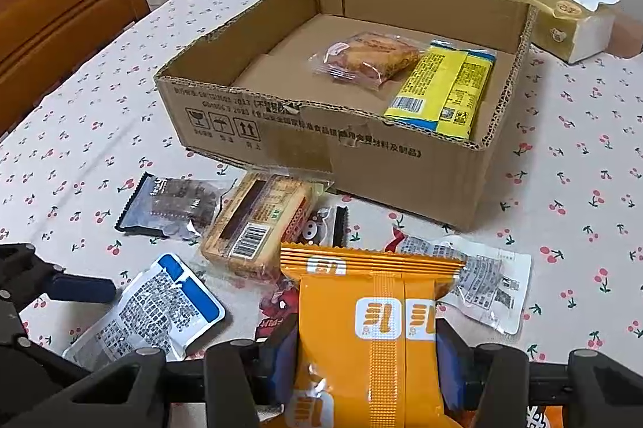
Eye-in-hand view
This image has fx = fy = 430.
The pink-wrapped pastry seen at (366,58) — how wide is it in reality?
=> 9.0 cm, roughly.
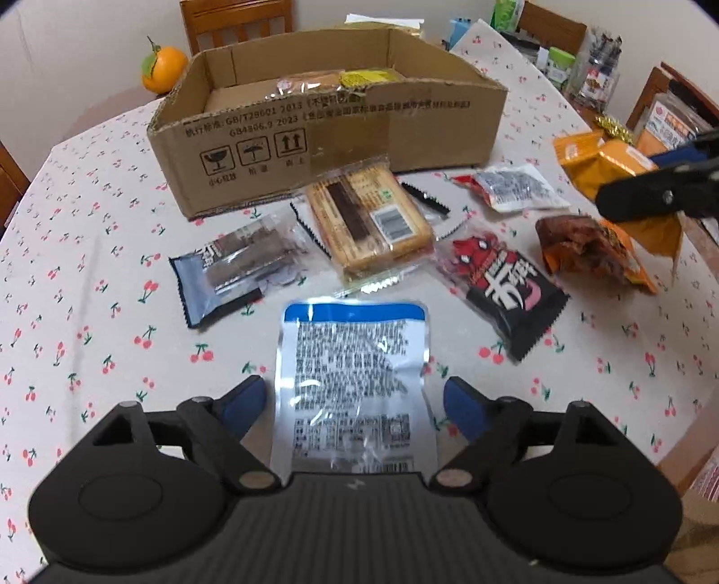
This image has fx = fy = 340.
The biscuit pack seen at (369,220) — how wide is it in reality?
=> 5.7 cm, roughly.
